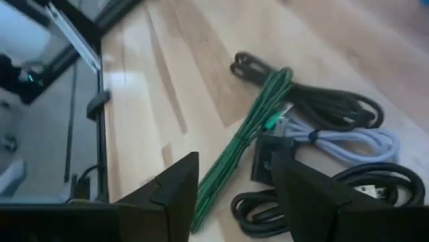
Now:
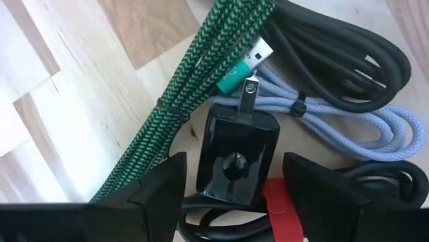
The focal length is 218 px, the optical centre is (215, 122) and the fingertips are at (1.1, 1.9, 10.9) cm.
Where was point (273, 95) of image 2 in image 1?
[299, 131]
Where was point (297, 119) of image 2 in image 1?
[316, 145]
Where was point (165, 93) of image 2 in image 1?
[237, 130]
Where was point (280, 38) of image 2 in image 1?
[299, 101]
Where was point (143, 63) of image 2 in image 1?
[229, 124]
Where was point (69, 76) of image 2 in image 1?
[191, 134]
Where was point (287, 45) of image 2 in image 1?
[303, 104]
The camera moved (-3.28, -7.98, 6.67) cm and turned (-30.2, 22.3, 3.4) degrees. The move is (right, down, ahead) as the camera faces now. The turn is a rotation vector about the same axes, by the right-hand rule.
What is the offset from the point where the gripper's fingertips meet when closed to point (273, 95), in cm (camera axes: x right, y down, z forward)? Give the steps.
Same point in image 1: (299, 131)
Lens distortion: small
With the camera's turn undone = (299, 131) rotated by (30.2, -22.3, -3.4) degrees = (210, 6)
Parallax in y = 6 - 95 = -89 px
Pixels from centre = 6 - 122 = -116 px
Depth = (focal length * move down - pixels from centre * move ahead) / parallax = (218 * (-7.98) - (-116) * 6.67) / (-89) = (-1739.64 - (-773.72)) / (-89) = -965.92 / (-89) = 10.9 cm
Right of the camera = (x - centre x) * depth / focal length = (273 - 215) * 10.9 / 218 = 2.9 cm
Down from the camera = (y - centre y) * depth / focal length = (95 - 122) * 10.9 / 218 = -1.4 cm
Offset = (right, down, depth) - fingertips = (2.9, -1.4, 10.9) - (1.1, 1.9, 10.9) = (1.8, -3.3, 0.0) cm
Between the fingers? no
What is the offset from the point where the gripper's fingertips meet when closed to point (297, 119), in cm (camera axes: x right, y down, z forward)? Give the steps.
Same point in image 1: (316, 145)
Lens distortion: small
With the camera's turn undone = (316, 145) rotated by (30.2, -22.3, -3.4) degrees = (225, 23)
Parallax in y = 23 - 119 = -96 px
Pixels from centre = 23 - 122 = -99 px
Depth = (focal length * move down - pixels from centre * move ahead) / parallax = (218 * (-7.98) - (-99) * 6.67) / (-96) = (-1739.64 - (-660.33)) / (-96) = -1079.31 / (-96) = 11.2 cm
Right of the camera = (x - centre x) * depth / focal length = (297 - 215) * 11.2 / 218 = 4.2 cm
Down from the camera = (y - centre y) * depth / focal length = (119 - 122) * 11.2 / 218 = -0.2 cm
Offset = (right, down, depth) - fingertips = (4.2, -0.2, 11.2) - (1.1, 1.9, 10.9) = (3.1, -2.1, 0.3) cm
Between the fingers? no
